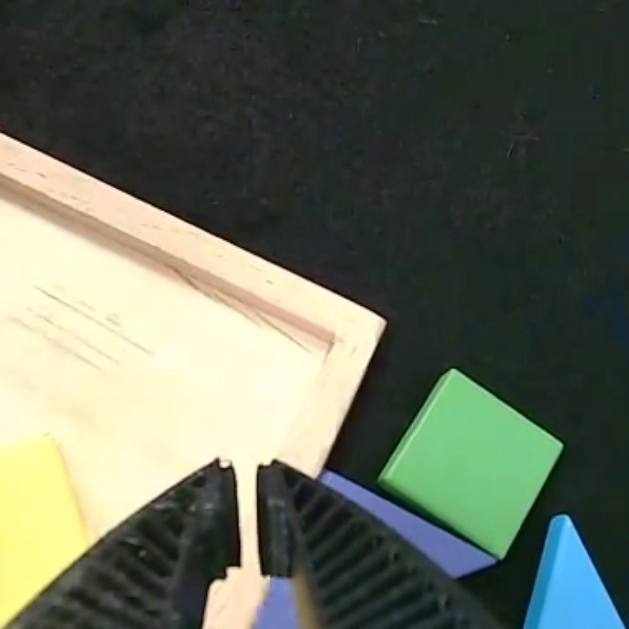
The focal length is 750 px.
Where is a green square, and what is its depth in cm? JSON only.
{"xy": [471, 461], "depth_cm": 18.7}
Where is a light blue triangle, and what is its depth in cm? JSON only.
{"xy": [575, 626], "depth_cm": 18.2}
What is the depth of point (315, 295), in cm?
19.4
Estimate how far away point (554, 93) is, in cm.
23.0
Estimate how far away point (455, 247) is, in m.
0.21
